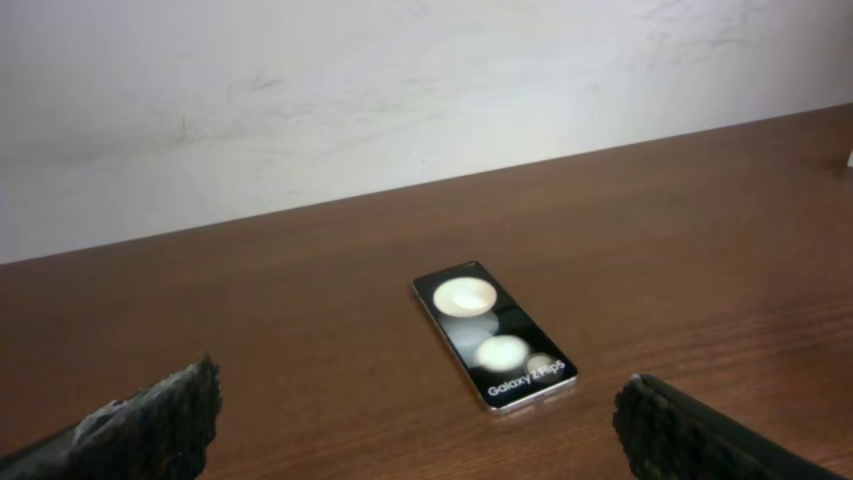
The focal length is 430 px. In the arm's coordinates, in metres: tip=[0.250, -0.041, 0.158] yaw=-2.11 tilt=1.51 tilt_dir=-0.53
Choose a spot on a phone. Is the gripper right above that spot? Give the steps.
Phone: pixel (513, 362)
Going straight down, the gripper lands: below the image
Offset right in the image ≈ 0.042 m
Offset up in the image ≈ 0.166 m
Image right, in the arm's axes = (cos(yaw), sin(yaw)) = (cos(-2.11), sin(-2.11)) = (-0.513, -0.858)
Image up, in the arm's axes = (-sin(yaw), cos(yaw)) = (0.858, -0.513)
Move = offset right × image right + offset up × image up = 0.042 × (-0.513, -0.858) + 0.166 × (0.858, -0.513) = (0.121, -0.121) m
New position = tip + move = (0.250, -0.041) + (0.121, -0.121) = (0.371, -0.162) m
Length of the move = √(0.121² + (-0.121)²) = 0.171 m
Lined up (within 0.02 m)? 0.171 ≥ 0.02, so no
